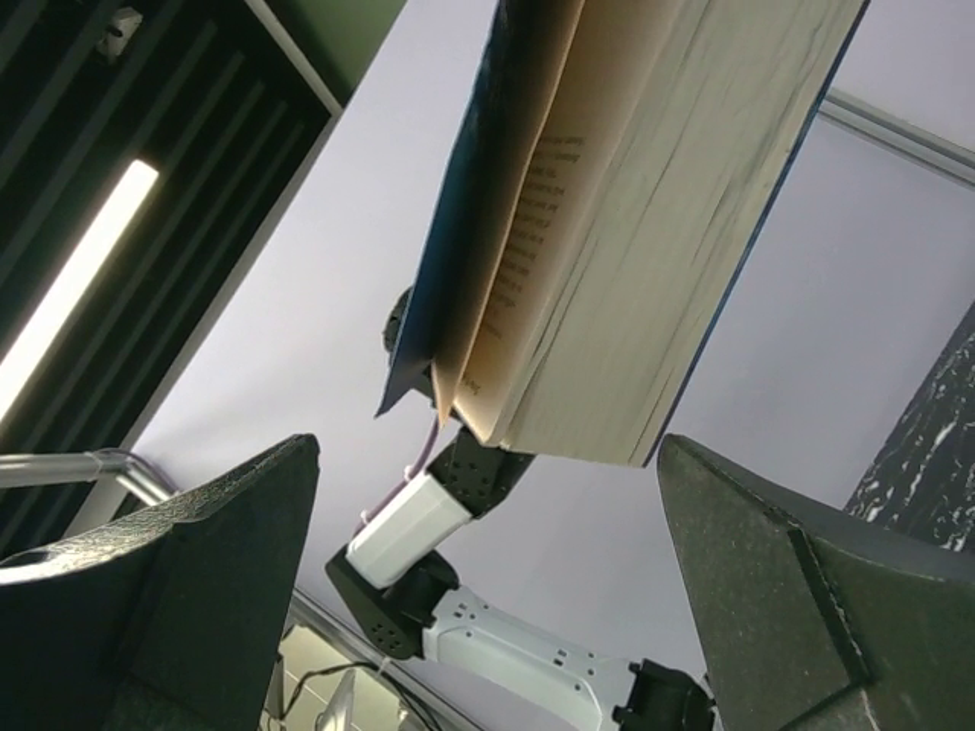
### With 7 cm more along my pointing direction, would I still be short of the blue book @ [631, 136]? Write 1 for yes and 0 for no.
0

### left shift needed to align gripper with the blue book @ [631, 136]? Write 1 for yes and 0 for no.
0

